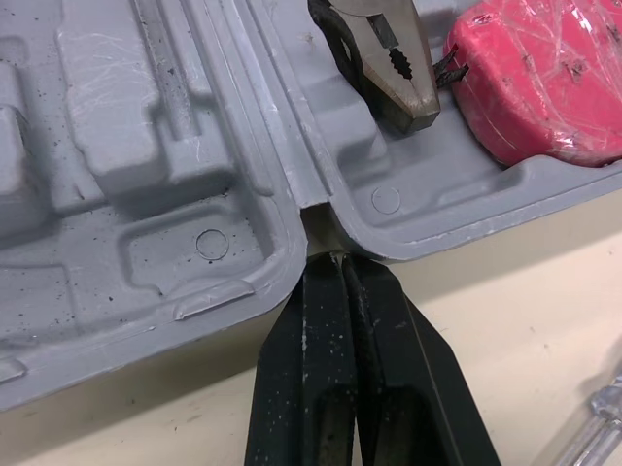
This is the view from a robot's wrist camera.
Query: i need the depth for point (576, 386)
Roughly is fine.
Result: About 4 inches
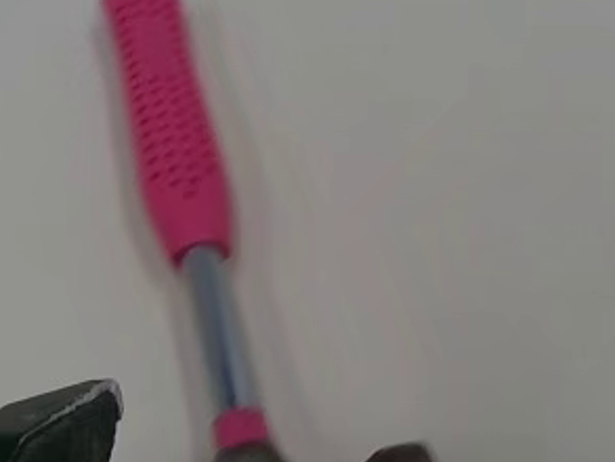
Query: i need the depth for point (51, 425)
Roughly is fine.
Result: About 3 inches
